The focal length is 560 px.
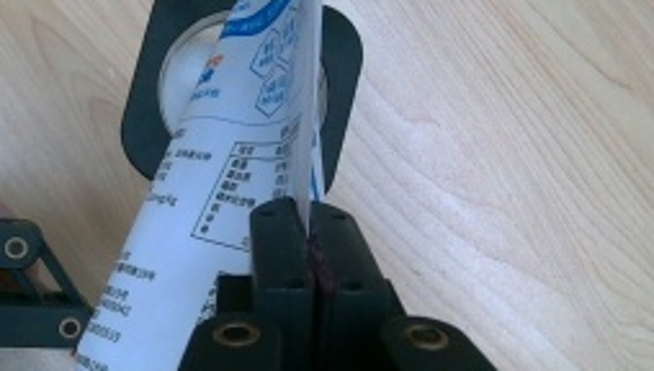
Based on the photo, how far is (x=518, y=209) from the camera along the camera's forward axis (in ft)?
0.977

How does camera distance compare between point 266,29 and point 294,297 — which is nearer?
point 294,297

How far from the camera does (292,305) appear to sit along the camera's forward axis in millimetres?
78

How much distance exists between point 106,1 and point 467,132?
0.187 metres

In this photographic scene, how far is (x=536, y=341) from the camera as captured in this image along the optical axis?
0.964ft

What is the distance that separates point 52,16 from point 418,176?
0.191 metres

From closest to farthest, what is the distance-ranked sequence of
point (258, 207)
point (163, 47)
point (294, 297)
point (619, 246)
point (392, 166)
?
1. point (294, 297)
2. point (258, 207)
3. point (163, 47)
4. point (392, 166)
5. point (619, 246)

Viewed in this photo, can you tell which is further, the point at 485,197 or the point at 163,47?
the point at 485,197

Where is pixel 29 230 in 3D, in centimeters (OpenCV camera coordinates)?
(-6.8, 1.0, 11.9)

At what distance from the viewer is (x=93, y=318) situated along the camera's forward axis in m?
0.124

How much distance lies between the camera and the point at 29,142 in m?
0.245

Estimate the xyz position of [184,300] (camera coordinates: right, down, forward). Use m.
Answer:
(-0.033, 0.026, 0.125)

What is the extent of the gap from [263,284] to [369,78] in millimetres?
219

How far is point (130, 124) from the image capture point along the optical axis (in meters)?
0.178

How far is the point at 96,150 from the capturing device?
0.826ft

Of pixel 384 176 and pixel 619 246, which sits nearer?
pixel 384 176

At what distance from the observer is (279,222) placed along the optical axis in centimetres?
10.0

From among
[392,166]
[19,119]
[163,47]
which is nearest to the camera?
[163,47]

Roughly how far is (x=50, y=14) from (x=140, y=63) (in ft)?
0.351

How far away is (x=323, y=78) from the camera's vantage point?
197 mm

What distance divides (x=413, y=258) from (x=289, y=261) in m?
0.204

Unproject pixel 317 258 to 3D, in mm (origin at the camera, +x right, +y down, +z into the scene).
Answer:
(-2, 12, 89)

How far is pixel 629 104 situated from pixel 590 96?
0.072 ft
